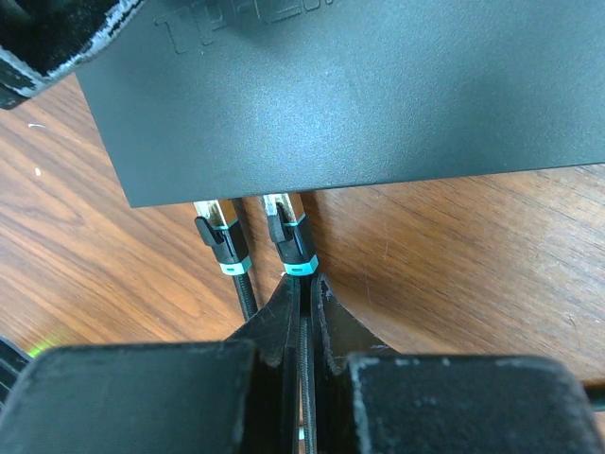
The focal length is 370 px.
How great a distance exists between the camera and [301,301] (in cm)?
12.2

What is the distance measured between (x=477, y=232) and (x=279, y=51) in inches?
3.14

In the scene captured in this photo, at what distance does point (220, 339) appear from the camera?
194mm

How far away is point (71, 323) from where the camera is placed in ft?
0.834

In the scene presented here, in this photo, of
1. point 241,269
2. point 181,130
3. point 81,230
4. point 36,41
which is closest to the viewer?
point 36,41

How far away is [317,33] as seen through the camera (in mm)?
91

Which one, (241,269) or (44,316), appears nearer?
(241,269)

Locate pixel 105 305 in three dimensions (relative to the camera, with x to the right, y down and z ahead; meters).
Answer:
(-0.125, 0.044, 0.225)

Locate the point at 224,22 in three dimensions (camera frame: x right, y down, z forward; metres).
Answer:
(-0.022, -0.055, 0.096)

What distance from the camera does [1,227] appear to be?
0.772 ft

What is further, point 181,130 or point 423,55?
point 181,130

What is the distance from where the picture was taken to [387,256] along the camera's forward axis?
13.4 cm

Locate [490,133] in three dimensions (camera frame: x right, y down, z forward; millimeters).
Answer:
(43, -24, 89)

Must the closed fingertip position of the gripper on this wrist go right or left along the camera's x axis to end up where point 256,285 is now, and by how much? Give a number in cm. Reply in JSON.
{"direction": "left", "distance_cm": 2.2}

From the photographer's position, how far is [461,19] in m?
0.082

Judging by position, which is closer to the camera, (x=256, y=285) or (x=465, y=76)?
(x=465, y=76)

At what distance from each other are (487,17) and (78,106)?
0.163 m

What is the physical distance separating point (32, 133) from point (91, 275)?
0.271 ft

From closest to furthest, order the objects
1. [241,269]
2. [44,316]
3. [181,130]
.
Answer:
1. [181,130]
2. [241,269]
3. [44,316]

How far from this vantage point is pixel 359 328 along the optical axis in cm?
8.8

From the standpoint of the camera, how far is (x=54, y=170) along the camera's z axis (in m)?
0.189

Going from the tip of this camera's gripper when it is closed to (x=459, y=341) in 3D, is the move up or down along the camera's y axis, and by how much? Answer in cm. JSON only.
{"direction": "down", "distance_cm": 2.3}

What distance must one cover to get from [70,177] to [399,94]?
0.172 meters

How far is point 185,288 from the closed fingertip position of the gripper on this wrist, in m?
0.073

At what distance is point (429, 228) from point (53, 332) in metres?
0.282

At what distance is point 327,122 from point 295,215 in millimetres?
35

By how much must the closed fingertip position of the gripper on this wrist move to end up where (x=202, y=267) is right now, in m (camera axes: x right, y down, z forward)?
(-0.049, -0.002, 0.026)
